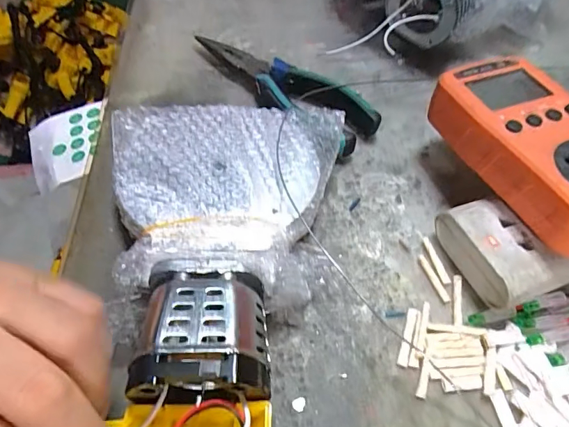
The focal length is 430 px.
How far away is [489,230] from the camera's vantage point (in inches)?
9.29

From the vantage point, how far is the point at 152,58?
353 millimetres

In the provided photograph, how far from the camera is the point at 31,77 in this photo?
1.245m

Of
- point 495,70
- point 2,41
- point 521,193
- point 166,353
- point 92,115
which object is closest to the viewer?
point 166,353

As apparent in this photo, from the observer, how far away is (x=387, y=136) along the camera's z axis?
31.5 centimetres

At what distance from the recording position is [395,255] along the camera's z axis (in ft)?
0.841

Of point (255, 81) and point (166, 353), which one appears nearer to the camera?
point (166, 353)

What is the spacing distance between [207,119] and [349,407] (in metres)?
0.192

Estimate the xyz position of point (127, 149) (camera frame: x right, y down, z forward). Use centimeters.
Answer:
(-9.2, -3.8, 25.8)

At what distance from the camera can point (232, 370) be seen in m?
0.163

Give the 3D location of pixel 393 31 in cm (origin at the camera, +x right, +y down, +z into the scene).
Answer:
(8.6, -14.3, 34.6)

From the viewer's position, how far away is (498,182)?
0.794 feet

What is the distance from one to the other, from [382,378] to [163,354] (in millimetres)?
110

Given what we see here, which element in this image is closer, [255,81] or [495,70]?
[495,70]

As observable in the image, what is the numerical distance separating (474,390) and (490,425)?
0.016 metres

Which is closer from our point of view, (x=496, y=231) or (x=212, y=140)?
(x=496, y=231)

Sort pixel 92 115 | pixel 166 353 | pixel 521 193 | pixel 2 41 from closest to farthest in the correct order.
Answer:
pixel 166 353 < pixel 521 193 < pixel 92 115 < pixel 2 41

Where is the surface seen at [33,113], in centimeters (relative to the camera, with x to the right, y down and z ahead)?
(-71.5, -28.3, 125.6)

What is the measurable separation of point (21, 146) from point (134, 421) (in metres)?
1.296

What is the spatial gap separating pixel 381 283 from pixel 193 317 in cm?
11.4

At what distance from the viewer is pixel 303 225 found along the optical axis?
0.789 feet

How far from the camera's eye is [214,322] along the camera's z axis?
17.7cm

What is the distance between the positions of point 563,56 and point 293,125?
27.2cm
